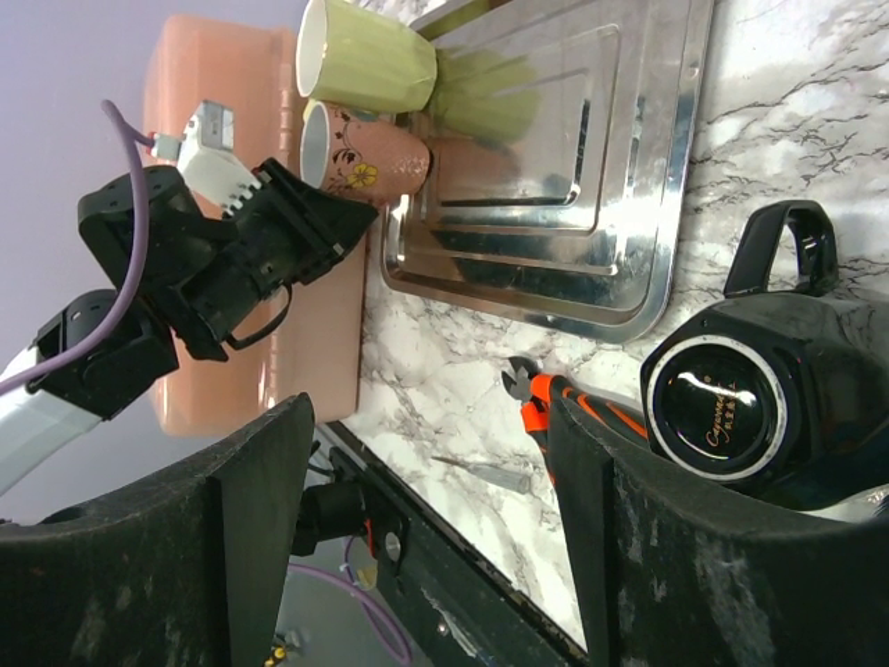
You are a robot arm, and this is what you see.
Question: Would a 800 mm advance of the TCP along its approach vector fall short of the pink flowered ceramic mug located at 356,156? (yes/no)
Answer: No

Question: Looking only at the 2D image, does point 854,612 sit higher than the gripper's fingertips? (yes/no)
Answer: No

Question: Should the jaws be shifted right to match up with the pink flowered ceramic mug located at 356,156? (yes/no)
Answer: No

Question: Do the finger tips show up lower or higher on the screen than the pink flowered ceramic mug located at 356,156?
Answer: Lower

